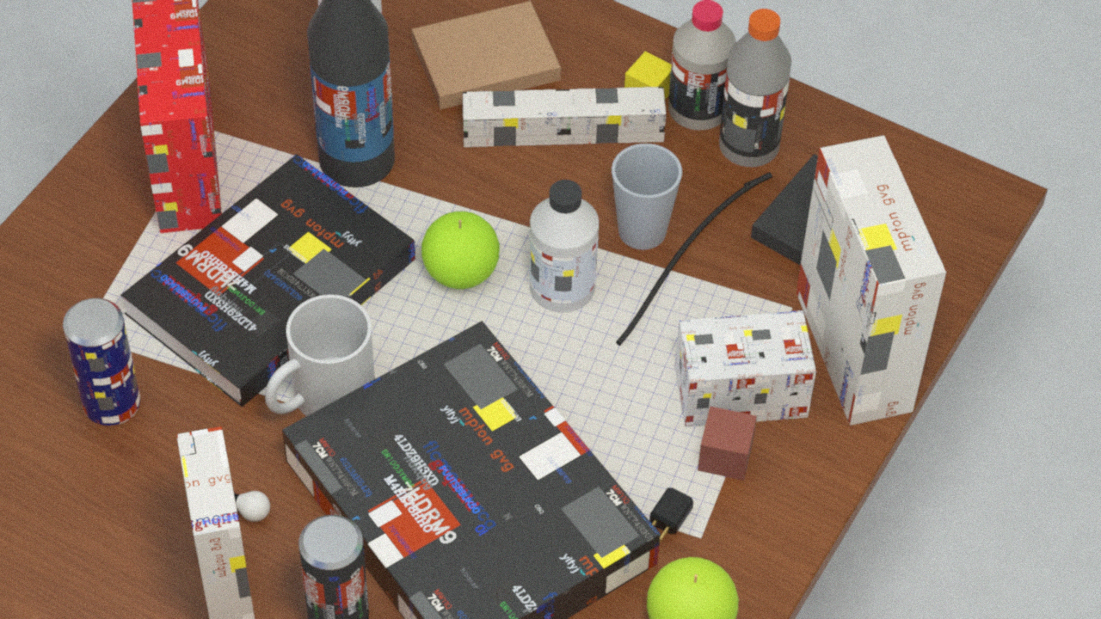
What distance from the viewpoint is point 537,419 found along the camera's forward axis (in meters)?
2.219

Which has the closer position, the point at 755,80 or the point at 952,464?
the point at 755,80

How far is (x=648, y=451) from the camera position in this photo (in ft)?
7.428

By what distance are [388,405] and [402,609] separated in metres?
0.192

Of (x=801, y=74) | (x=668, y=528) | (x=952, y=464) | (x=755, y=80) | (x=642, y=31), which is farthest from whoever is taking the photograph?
(x=801, y=74)

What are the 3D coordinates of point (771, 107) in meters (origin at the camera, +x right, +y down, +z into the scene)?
(0.215, -0.196, 2.401)

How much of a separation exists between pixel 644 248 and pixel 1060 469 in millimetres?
841

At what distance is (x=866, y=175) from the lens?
2183 millimetres

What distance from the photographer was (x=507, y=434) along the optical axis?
7.247ft

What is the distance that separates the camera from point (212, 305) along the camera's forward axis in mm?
2317

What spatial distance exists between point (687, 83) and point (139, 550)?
0.711 m

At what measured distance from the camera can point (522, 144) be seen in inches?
97.56

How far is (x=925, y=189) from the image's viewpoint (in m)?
2.454

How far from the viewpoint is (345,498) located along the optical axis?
2167 mm

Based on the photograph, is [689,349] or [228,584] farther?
[689,349]

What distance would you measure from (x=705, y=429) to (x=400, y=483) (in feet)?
0.921

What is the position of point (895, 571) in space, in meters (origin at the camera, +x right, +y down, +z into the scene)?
(0.408, 0.309, 2.916)
